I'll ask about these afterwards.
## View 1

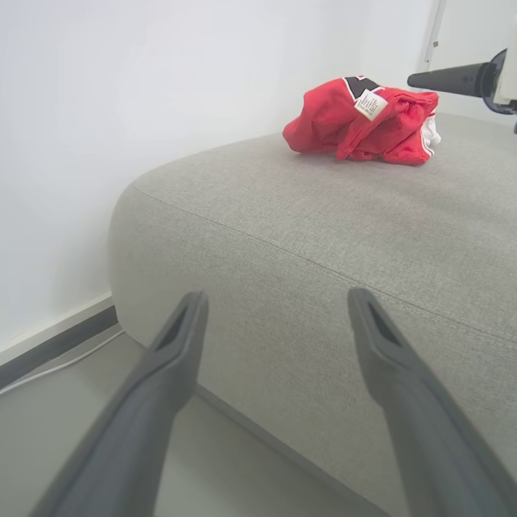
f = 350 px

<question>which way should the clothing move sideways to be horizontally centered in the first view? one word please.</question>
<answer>left</answer>
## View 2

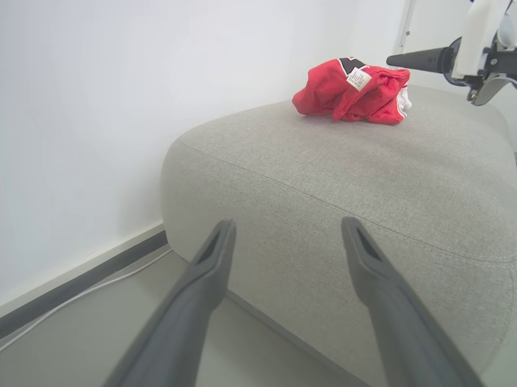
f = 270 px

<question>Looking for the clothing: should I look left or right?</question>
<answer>right</answer>
